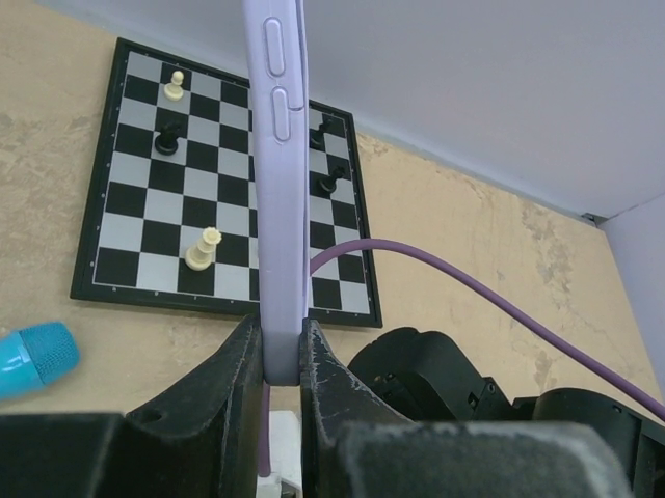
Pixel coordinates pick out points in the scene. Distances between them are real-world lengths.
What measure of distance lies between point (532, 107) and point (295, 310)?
0.671m

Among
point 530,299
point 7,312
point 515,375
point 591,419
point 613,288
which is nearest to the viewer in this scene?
point 591,419

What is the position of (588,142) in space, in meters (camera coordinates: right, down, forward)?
(0.412, -0.172, 0.742)

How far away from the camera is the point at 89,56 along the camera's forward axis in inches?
19.09

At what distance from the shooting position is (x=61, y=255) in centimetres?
38.1

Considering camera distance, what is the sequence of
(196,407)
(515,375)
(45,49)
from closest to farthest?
(196,407), (45,49), (515,375)

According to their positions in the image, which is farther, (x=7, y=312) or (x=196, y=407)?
(x=7, y=312)

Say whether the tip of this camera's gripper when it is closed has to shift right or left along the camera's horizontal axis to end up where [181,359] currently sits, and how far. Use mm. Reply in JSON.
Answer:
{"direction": "left", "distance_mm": 121}

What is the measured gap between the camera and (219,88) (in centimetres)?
53.5

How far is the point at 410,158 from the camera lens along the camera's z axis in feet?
2.298

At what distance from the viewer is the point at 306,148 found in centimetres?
10.6

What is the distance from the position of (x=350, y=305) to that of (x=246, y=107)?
10.73 inches

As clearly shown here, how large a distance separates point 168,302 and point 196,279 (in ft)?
0.115

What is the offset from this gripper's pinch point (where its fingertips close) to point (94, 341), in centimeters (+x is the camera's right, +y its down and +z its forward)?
(-18.6, 5.3, 21.8)

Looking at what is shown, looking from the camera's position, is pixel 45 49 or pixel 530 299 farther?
pixel 530 299

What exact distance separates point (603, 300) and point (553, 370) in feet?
0.765

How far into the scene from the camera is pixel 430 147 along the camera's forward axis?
2.410 ft

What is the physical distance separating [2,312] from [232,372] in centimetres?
34.8

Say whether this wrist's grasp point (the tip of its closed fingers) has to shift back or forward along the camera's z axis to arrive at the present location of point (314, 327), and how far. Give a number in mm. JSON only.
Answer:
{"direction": "back", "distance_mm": 20}

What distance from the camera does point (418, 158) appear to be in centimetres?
71.1

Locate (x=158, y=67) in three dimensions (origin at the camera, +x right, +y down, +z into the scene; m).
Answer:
(-0.200, -0.208, 0.500)

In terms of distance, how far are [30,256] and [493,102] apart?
615 millimetres

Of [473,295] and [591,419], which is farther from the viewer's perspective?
[473,295]

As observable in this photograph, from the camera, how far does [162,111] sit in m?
0.478

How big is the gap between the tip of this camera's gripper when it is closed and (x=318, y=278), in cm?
33.9

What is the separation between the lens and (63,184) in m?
0.409

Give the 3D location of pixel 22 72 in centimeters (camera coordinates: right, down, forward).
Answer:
(-31.9, -18.2, 43.7)
